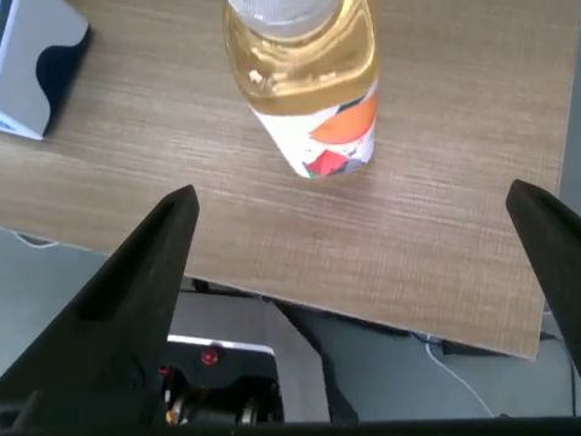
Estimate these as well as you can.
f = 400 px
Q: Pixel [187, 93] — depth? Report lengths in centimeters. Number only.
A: 31.8
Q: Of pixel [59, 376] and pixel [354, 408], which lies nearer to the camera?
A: pixel [59, 376]
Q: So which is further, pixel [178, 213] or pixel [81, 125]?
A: pixel [81, 125]
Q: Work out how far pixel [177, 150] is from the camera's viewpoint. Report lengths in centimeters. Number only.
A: 31.0
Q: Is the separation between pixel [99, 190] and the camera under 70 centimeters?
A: yes
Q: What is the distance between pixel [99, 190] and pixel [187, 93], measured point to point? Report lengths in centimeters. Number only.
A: 10.1
